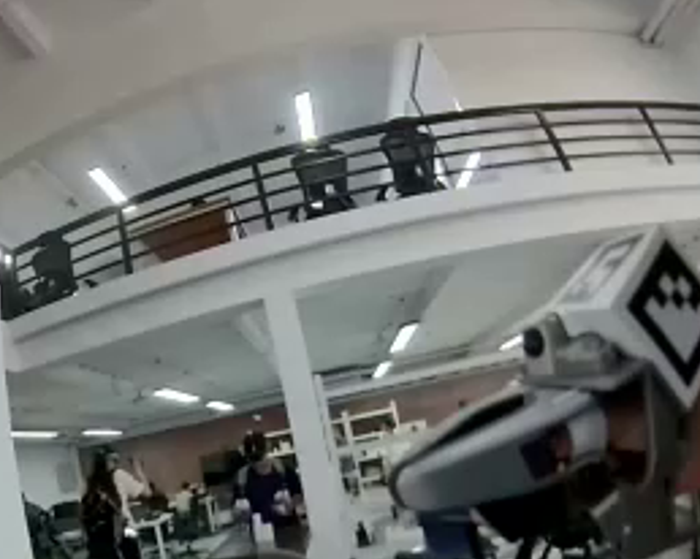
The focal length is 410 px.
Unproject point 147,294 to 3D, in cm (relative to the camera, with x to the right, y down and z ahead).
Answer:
(-161.3, 5.4, 309.0)

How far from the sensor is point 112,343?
301.1cm

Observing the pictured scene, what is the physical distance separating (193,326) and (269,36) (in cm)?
323.1

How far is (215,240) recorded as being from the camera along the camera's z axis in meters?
3.588

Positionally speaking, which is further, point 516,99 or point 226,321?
point 516,99

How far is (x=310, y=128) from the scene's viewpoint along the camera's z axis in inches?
225.31

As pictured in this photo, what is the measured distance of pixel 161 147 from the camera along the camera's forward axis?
16.864ft

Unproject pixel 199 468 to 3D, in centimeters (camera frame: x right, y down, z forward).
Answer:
(-202.0, 256.3, 493.2)

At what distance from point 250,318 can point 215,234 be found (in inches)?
33.54

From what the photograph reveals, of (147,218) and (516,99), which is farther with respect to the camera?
(516,99)

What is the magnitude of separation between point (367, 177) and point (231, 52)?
2.001 metres

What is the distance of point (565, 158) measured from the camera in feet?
13.342

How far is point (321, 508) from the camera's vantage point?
2487mm

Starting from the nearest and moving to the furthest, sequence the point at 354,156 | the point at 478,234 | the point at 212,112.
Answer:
the point at 478,234
the point at 354,156
the point at 212,112

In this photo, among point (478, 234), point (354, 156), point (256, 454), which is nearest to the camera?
point (256, 454)

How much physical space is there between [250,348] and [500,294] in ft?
9.214

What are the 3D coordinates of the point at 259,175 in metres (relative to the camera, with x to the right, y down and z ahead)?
(-0.796, -0.984, 3.842)

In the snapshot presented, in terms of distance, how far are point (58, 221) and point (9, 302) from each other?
8.140ft

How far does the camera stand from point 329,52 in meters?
4.897

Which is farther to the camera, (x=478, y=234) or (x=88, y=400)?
(x=88, y=400)

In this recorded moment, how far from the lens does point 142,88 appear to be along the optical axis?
163.03 inches

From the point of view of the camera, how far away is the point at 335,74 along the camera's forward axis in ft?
17.029

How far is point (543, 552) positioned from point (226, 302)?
2.653 m
